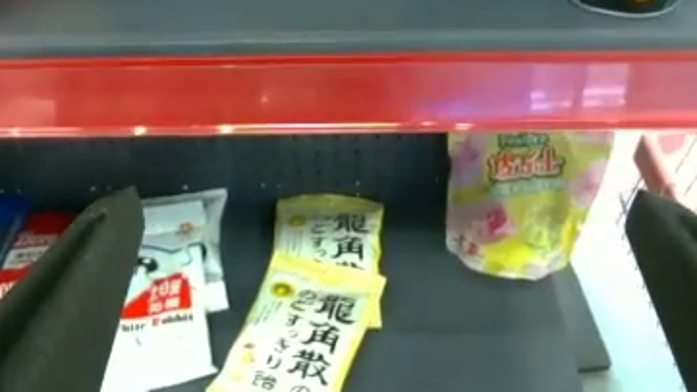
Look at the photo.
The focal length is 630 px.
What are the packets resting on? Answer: They are on a dark grey shelf.
Give an estimate of the distance between the spot seen at x=529, y=192 and the spot at pixel x=524, y=387. Report lengths in cm. Answer: 20.5
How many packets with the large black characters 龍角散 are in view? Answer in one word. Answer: Two
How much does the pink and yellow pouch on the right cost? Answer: I can't tell its price from the photo.
The yellow packets seen at x=319, y=319 from the spot at pixel x=298, y=311, distance in cm? Answer: 2.5
